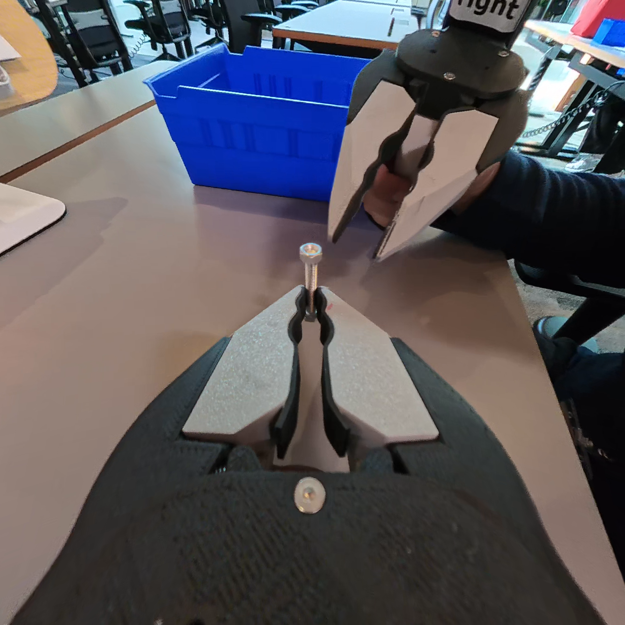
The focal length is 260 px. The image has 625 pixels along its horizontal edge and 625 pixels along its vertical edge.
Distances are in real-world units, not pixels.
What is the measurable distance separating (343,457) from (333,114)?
28.1 cm

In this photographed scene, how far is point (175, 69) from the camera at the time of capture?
0.28 m

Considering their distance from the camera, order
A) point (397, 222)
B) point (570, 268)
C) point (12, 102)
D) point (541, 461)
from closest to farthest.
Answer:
point (397, 222) < point (541, 461) < point (12, 102) < point (570, 268)

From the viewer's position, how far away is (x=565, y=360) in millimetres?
380

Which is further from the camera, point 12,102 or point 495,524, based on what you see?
point 12,102

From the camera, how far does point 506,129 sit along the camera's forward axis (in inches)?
5.25

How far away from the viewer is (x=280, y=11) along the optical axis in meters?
1.93

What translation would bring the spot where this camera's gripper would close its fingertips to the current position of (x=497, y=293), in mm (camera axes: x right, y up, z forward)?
(178, 4, 98)

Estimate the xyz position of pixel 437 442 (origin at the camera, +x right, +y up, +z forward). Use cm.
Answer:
(3.0, -3.1, 6.3)

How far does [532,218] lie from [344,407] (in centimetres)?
30.8

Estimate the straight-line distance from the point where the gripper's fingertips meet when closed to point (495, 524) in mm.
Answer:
122

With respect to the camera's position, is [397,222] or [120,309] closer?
[397,222]

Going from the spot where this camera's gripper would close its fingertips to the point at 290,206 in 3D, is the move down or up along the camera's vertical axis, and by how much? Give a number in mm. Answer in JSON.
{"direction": "up", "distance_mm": 114}

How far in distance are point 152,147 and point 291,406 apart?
0.48m

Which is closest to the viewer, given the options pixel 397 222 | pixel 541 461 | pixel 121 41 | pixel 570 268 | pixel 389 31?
pixel 397 222

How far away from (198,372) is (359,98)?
0.529 feet

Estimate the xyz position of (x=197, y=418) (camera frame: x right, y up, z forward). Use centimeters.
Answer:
(-3.0, -2.7, 6.8)

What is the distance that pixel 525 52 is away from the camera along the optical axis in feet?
10.91

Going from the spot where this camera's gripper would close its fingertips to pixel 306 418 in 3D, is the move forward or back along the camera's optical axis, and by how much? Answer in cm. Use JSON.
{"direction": "forward", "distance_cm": 1.9}

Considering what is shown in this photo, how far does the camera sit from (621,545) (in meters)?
0.22

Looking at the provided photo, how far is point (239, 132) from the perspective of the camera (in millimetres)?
269

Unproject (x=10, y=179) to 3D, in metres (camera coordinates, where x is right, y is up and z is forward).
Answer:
(-0.366, 0.161, 0.318)

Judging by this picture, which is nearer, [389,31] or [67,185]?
[67,185]

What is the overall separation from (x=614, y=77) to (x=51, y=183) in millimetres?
2742

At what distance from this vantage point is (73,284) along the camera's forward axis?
22.6 cm

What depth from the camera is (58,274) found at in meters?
0.23

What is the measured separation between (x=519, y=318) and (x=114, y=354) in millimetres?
331
